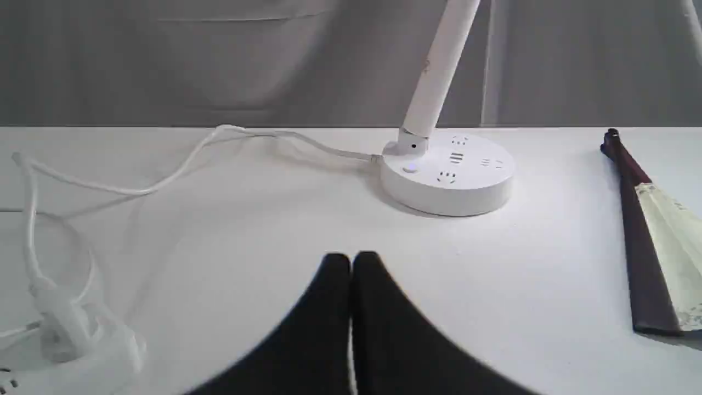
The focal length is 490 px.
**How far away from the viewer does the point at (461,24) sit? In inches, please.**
approx. 18.8 in

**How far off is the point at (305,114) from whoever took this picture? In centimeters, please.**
approx. 142.3 cm

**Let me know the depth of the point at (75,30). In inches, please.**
approx. 55.0 in

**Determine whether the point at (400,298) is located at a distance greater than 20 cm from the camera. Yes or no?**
no

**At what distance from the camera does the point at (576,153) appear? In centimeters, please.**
approx. 63.4 cm

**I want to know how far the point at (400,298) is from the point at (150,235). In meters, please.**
approx. 0.423 m

